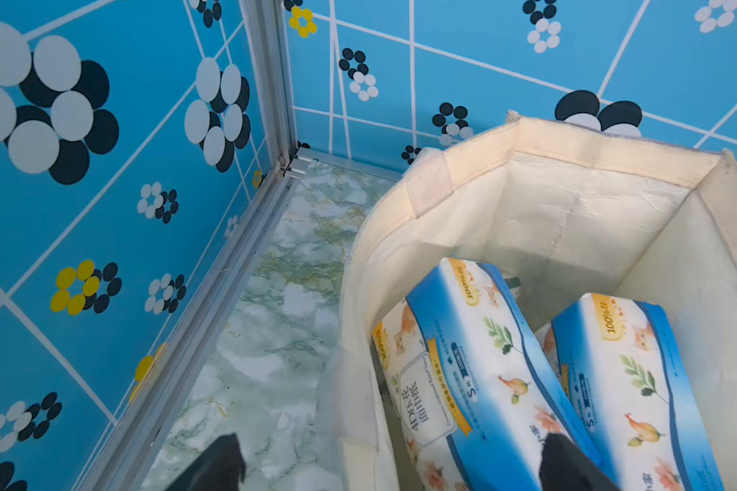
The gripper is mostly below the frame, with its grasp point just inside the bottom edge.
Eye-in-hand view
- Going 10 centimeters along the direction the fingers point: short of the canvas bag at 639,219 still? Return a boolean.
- true
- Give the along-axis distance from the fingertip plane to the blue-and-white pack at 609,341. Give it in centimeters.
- 12.8 centimeters
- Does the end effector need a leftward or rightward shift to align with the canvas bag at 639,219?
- right
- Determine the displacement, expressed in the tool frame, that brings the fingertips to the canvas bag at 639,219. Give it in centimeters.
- 20.8 centimeters right, 3.8 centimeters down, 22.1 centimeters forward
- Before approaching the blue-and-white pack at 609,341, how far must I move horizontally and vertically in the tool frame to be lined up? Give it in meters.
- 0.145 meters right, 0.077 meters down
